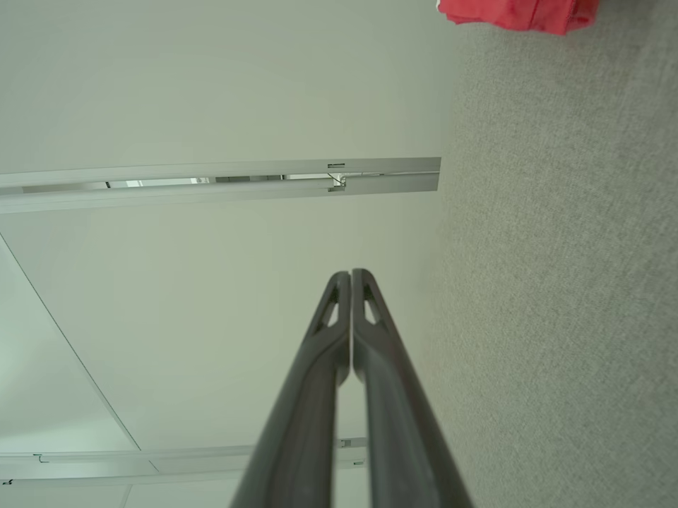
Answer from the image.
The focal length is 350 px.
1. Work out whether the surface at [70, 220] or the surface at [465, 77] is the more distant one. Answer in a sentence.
The surface at [70, 220] is deeper.
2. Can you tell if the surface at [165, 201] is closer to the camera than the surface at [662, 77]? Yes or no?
No.
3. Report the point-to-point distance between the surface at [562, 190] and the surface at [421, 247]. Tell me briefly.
Approximately 0.645 metres.
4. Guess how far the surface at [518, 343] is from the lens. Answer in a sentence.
The depth is 0.236 metres.
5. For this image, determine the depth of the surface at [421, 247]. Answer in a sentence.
The camera is 0.828 metres from the surface at [421, 247].
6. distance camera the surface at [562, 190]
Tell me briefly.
Maybe 0.188 metres.
